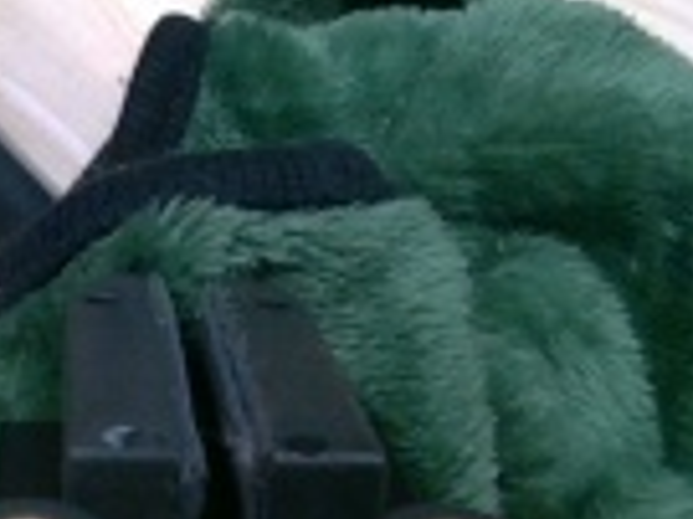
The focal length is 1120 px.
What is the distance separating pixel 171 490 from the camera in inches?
2.92

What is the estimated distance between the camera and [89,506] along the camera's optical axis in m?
0.073

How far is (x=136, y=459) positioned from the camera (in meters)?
0.073

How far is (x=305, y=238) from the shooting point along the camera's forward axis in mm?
112

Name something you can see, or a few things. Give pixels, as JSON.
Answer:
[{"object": "fleece", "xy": [618, 228]}]

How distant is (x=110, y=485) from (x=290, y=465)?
0.012 meters

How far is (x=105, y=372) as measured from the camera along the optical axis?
8.4 cm

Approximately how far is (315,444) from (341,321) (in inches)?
1.18

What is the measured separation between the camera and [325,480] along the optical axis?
76 millimetres

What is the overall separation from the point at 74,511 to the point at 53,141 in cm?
19.2

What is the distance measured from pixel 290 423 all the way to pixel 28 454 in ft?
0.069

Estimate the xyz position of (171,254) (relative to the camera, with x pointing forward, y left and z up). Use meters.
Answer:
(0.111, 0.017, 0.000)

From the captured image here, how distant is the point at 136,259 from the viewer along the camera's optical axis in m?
0.111

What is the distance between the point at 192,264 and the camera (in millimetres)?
111

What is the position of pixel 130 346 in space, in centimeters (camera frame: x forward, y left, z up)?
(8.9, 1.7, -0.7)
